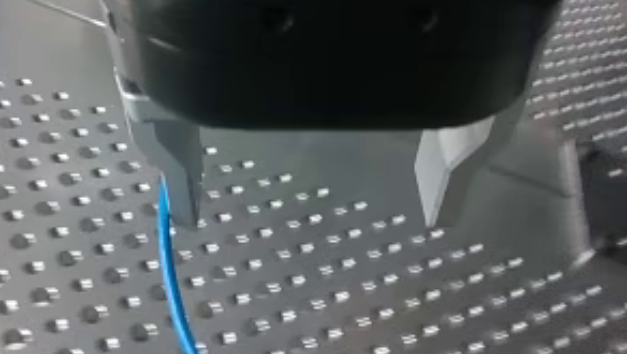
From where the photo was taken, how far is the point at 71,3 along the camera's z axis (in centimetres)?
38.3

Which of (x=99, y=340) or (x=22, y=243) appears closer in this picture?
(x=99, y=340)

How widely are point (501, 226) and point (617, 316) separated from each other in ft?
0.219

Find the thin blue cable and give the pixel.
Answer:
(179,310)

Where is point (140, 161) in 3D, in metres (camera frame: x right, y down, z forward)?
(-0.083, -0.007, 0.308)

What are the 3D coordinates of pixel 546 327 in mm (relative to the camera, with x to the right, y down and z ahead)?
(105, 68, 305)

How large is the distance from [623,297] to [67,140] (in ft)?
0.922

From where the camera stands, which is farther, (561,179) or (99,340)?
(561,179)

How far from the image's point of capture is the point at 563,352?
297 millimetres

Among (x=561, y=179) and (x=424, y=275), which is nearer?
(x=424, y=275)

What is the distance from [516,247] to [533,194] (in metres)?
0.048

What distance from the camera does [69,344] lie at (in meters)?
0.232

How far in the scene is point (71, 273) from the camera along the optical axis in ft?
0.832

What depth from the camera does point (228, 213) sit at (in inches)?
11.83

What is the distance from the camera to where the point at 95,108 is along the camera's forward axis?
32.7cm

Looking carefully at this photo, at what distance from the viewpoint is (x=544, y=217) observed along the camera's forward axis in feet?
1.187

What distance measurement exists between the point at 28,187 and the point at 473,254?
211mm

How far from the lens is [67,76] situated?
0.337 meters
